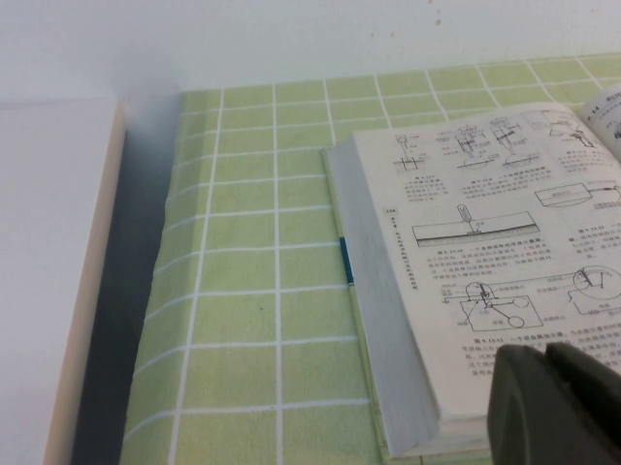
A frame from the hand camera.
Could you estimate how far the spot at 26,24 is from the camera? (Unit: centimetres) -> 51.8
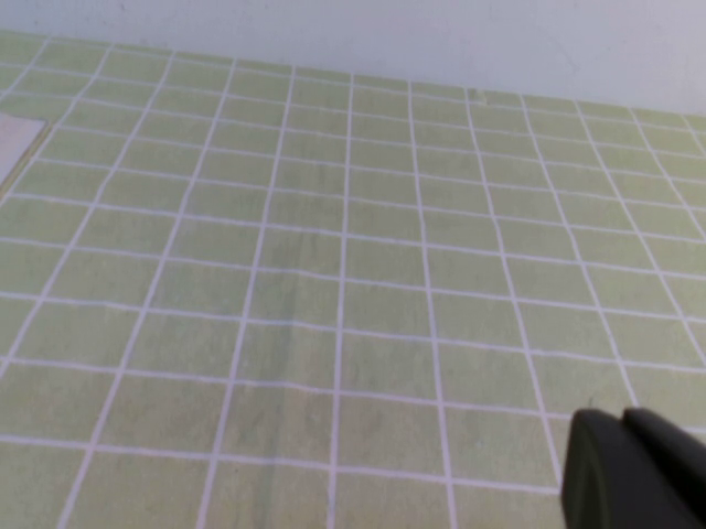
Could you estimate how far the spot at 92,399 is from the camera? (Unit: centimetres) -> 28.2
